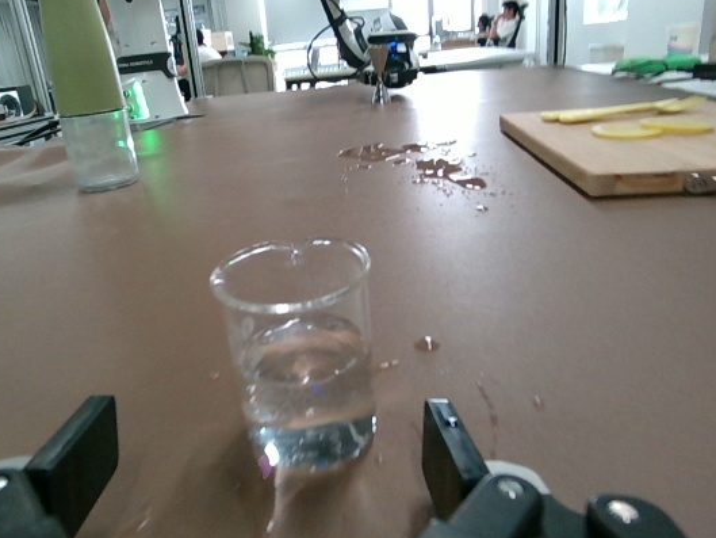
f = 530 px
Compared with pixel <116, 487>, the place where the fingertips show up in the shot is higher.
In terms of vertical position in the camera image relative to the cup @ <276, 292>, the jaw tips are further down.
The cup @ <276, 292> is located 0.043 meters from the end effector's fingertips.
